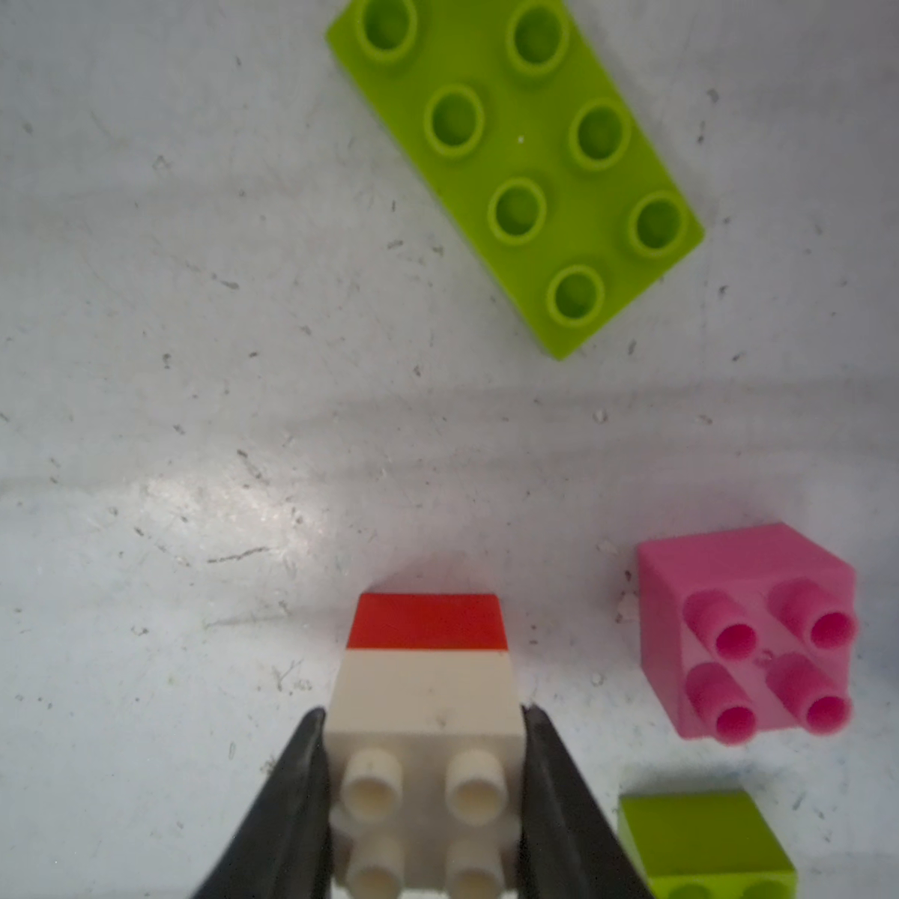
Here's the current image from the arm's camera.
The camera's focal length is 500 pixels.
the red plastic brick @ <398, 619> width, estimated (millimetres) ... 10
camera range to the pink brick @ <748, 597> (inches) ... 3.2
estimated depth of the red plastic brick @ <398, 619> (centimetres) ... 9.6
